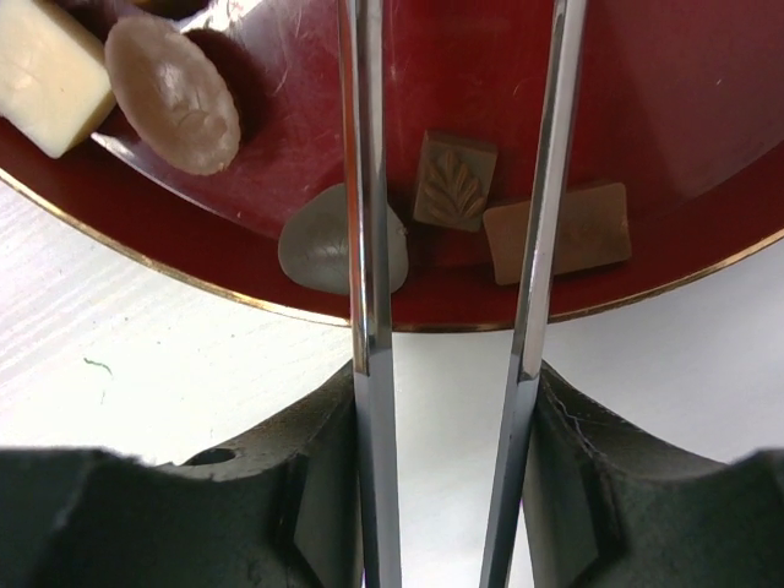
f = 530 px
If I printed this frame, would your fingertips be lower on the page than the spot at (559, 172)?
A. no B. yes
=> B.
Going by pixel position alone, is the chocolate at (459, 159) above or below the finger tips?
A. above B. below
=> A.
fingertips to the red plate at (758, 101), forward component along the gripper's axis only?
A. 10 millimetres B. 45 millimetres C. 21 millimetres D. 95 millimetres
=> B.
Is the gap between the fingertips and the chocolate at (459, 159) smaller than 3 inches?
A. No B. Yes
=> B.
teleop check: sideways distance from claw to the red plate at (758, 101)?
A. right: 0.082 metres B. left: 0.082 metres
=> A.
